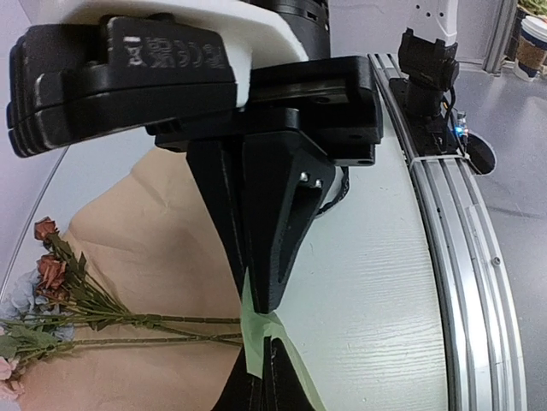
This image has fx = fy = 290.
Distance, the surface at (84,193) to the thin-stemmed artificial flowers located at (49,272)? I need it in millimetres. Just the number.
203
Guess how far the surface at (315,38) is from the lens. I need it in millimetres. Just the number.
120
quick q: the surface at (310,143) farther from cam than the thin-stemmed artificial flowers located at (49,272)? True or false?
false
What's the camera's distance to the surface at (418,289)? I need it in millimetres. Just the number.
293
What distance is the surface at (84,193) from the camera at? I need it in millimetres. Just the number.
480
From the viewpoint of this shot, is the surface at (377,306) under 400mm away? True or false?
true
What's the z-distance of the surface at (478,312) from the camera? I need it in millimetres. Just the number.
249
